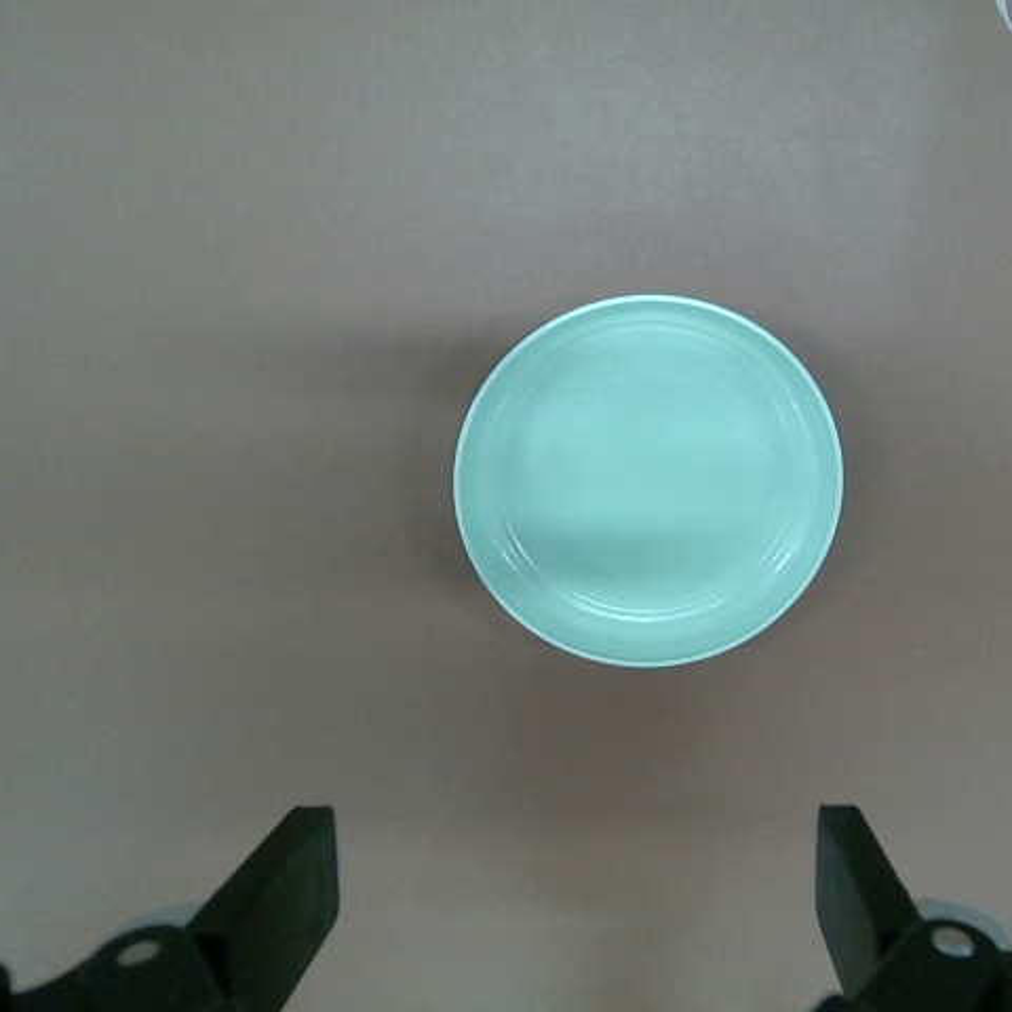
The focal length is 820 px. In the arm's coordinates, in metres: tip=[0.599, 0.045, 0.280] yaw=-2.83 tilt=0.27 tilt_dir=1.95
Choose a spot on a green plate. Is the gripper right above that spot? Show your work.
Green plate: pixel (650, 464)
Where the gripper would land: (599, 444)
Offset right in the picture ≈ 0.026 m
Offset up in the picture ≈ -0.011 m
Picture right, in the arm's axes = (cos(yaw), sin(yaw)) = (cos(-2.83), sin(-2.83)) = (-0.952, -0.307)
Picture up, in the arm's axes = (-sin(yaw), cos(yaw)) = (0.307, -0.952)
Move = offset right · picture right + offset up · picture up = 0.026 · (-0.952, -0.307) + (-0.011) · (0.307, -0.952) = (-0.028, 0.002) m
Goal = tip + move = (0.599, 0.045) + (-0.028, 0.002) = (0.571, 0.047) m
Distance to move = √((-0.028)² + 0.002²) = 0.028 m
Lined up (within 0.02 m)? 0.028 ≥ 0.02, so no
